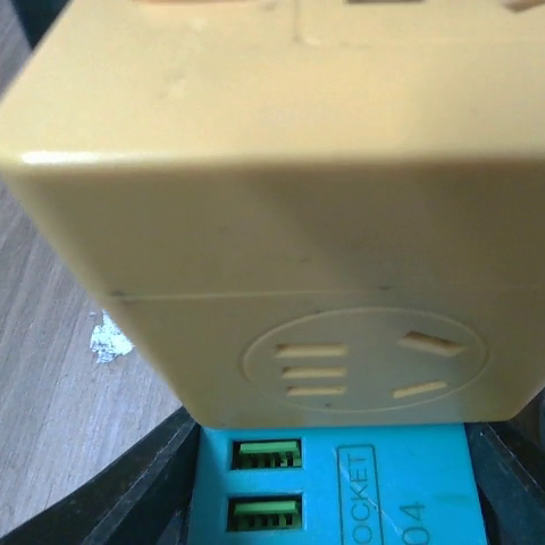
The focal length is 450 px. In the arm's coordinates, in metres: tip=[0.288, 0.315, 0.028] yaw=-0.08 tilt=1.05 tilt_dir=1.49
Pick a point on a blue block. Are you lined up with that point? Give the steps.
Blue block: pixel (388, 485)
Where the gripper would land if lowered vertically: (335, 426)
Error right in the image: about 0.009 m
Error up in the image: about -0.014 m
Image right, in the arm's axes = (cos(yaw), sin(yaw)) = (cos(-0.08), sin(-0.08)) = (0.997, -0.080)
Image up, in the arm's axes = (-sin(yaw), cos(yaw)) = (0.080, 0.997)
Move = error right * image right + error up * image up = 0.009 * (0.997, -0.080) + (-0.014) * (0.080, 0.997) = (0.008, -0.015) m
New position = tip + move = (0.288, 0.315) + (0.008, -0.015) = (0.296, 0.300) m
Length of the move = sqrt(0.008^2 + (-0.015)^2) = 0.017 m
Lined up (within 0.02 m)? 0.017 < 0.02, so yes
